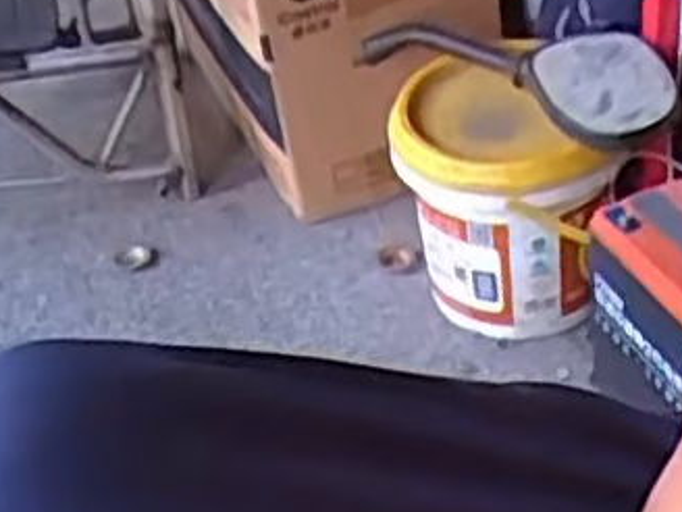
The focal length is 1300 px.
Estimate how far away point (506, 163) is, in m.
0.920
